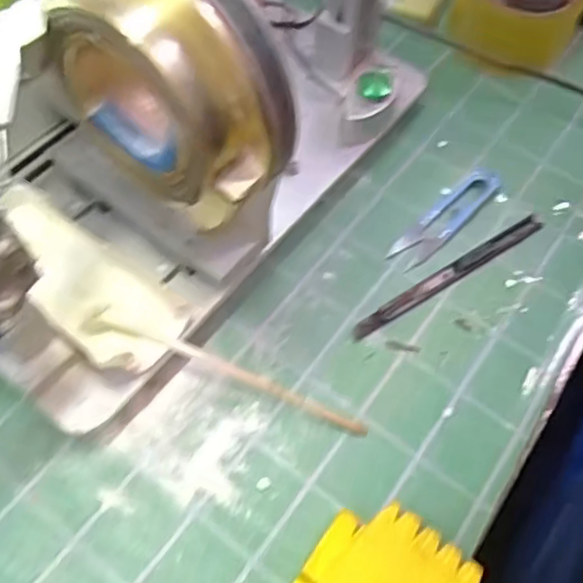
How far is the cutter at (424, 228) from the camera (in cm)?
40.4
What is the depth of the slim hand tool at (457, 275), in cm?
38.8
